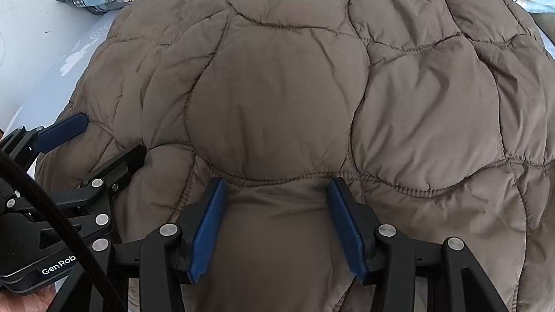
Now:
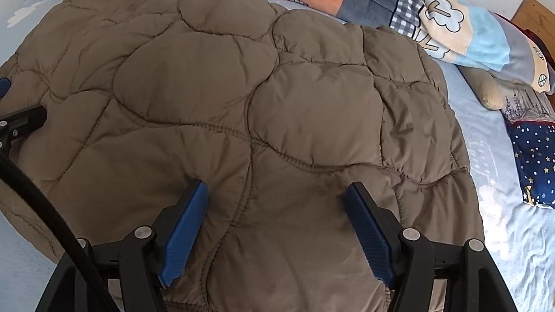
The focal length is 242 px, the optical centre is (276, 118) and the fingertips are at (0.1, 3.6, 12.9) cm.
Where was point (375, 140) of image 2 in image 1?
[494, 131]
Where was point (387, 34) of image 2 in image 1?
out of view
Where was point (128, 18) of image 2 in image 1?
[178, 34]
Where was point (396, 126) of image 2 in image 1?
[514, 98]
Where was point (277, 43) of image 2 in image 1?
[360, 33]
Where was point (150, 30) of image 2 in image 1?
[203, 47]
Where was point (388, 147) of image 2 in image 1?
[509, 132]
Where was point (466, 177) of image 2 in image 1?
out of view
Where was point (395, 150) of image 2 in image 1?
[516, 133]
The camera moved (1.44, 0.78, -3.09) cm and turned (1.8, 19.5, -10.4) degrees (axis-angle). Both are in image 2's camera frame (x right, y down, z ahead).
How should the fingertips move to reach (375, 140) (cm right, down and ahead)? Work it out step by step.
Match in image 1: (494, 131)
Lens distortion: too large to triangulate
Estimated depth: about 15.1 cm
Right of the camera: about 6.6 cm
Down from the camera: about 1.4 cm
From the fingertips = (right, down, depth) - fingertips = (6.6, 1.4, 15.1) - (0.1, 3.6, 12.9) = (6.5, -2.2, 2.2) cm
Would closing now pinch that exact spot? no
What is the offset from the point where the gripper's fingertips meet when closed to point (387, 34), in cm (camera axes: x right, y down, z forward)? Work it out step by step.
Match in image 1: out of view, so can't triangulate
Estimated depth: about 21.9 cm
Right of the camera: about 11.5 cm
Down from the camera: about -8.7 cm
From the fingertips = (right, down, depth) - fingertips = (11.5, -8.7, 21.9) - (0.1, 3.6, 12.9) = (11.4, -12.3, 9.0) cm
Would closing now pinch that exact spot? no
